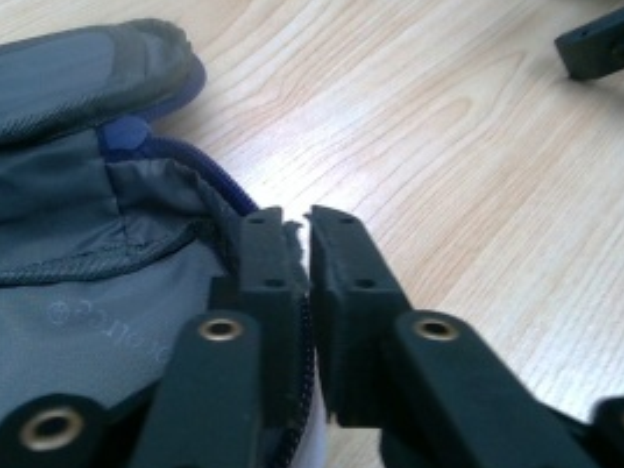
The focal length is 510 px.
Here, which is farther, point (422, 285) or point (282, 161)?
point (282, 161)

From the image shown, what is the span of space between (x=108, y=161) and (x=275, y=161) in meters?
0.065

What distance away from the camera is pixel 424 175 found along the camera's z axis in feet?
0.638

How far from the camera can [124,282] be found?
5.89 inches

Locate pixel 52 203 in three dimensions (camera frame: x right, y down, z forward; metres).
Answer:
(-0.081, -0.009, 0.149)

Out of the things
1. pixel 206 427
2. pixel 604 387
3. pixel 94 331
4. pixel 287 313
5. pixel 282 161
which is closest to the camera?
pixel 206 427

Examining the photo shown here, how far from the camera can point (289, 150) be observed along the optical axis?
0.641 ft

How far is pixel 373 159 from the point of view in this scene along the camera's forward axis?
0.647 ft

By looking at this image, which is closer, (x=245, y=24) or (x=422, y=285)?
(x=422, y=285)

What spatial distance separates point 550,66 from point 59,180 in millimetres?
217

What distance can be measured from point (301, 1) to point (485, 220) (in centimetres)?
15.0

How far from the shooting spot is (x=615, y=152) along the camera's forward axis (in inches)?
8.37

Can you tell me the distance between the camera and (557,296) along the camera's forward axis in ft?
0.559

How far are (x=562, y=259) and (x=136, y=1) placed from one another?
0.733ft

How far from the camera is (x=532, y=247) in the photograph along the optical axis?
0.593ft

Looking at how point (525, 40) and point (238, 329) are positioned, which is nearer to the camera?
point (238, 329)

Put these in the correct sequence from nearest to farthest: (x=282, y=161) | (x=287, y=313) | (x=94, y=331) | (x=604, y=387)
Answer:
(x=287, y=313) → (x=94, y=331) → (x=604, y=387) → (x=282, y=161)

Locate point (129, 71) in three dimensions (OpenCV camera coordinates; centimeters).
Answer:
(-6.1, -5.4, 16.1)

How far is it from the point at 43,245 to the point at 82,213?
0.64 inches

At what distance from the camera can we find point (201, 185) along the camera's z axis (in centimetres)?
14.8

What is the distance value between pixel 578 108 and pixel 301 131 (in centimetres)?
11.9

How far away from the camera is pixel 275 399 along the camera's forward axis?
80mm

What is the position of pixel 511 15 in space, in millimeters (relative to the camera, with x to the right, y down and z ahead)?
(99, -110, 265)
